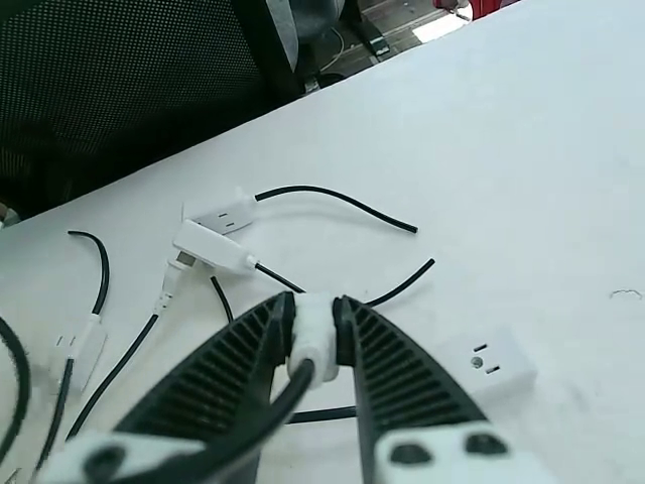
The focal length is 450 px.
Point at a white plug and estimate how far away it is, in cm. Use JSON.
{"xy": [314, 348], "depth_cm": 11.8}
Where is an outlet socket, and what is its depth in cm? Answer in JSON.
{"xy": [491, 362], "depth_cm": 22.8}
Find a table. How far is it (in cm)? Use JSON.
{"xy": [543, 151], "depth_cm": 30.9}
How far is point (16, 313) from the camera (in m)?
0.37
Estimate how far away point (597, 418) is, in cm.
21.4
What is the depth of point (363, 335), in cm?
11.4
